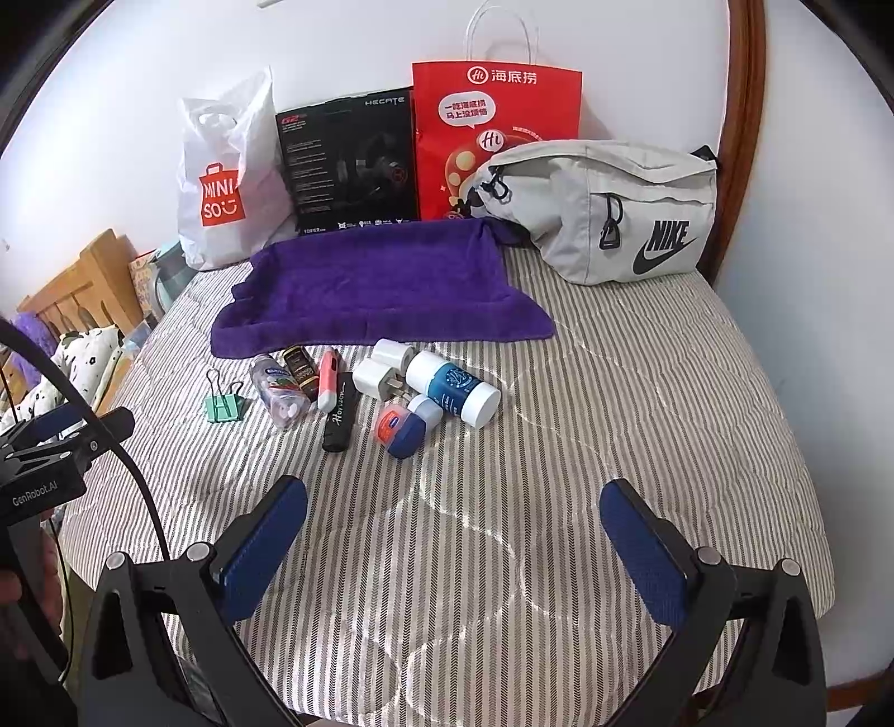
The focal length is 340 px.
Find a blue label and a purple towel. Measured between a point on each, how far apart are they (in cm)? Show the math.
Blue label: at (451, 385), depth ~ 26.8 cm
Purple towel: at (417, 281), depth ~ 40.8 cm
Gap across the image ~ 13.2 cm
Depth gap = 40.8 - 26.8 = 14.0 cm
Distance = sqrt(gap across the image**2 + depth gap**2) = sqrt(13.2**2 + 14.0**2) = 19.2 cm
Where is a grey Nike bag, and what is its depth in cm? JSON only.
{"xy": [607, 210], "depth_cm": 32.8}
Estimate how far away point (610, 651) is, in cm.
15.8
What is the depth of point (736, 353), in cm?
33.1
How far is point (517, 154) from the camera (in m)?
0.33
